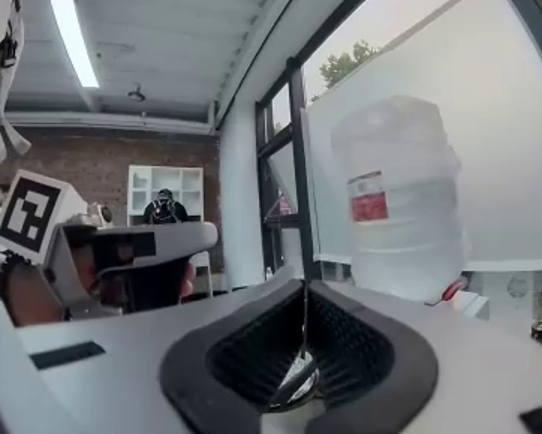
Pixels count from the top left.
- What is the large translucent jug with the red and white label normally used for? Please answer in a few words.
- Storing and supplying drinking water
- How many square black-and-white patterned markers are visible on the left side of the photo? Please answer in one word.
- One
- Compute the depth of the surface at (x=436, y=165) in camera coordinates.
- The camera is 0.34 meters from the surface at (x=436, y=165).
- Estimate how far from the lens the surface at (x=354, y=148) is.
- Its depth is about 0.44 meters.
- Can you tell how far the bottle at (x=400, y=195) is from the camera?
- 0.38 meters from the camera.
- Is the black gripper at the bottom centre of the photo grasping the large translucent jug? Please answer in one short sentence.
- No, the gripper is not grasping the jug.
